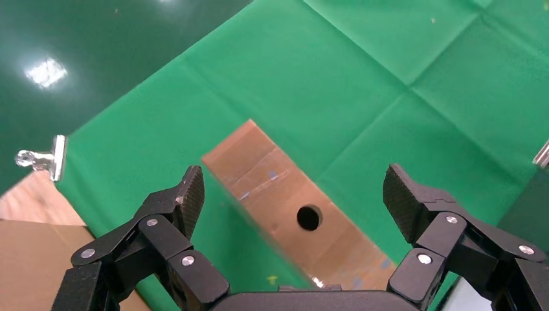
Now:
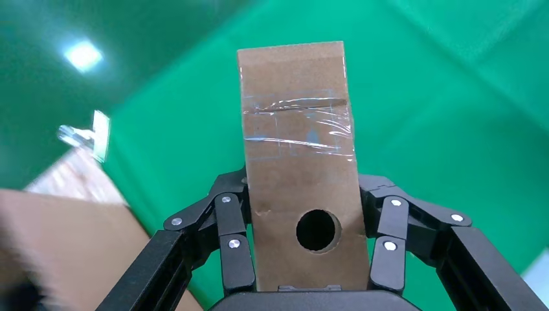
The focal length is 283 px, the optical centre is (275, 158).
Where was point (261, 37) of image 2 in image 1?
[220, 62]
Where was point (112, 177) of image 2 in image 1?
[72, 199]
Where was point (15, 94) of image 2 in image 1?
out of view
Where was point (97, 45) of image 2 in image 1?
[58, 70]
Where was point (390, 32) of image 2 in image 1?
[338, 57]
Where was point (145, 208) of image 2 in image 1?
[106, 229]
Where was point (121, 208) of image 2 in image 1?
[77, 228]
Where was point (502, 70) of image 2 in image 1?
[436, 91]
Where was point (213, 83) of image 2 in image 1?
[174, 105]
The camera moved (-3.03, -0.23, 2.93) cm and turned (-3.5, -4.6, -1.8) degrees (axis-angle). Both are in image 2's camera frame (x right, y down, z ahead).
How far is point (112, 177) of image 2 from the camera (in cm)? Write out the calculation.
Same point in image 1: (72, 199)
Lens distortion: small
Without the rotation = (72, 199) rotated by (3.5, 4.6, 1.8) degrees = (105, 174)
Shift in x = 105 - 112 = -7 px, too small to triangulate
Estimated depth: about 43.0 cm
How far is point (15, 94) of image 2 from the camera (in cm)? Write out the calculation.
Same point in image 1: out of view, so can't triangulate
Estimated depth: about 44.6 cm
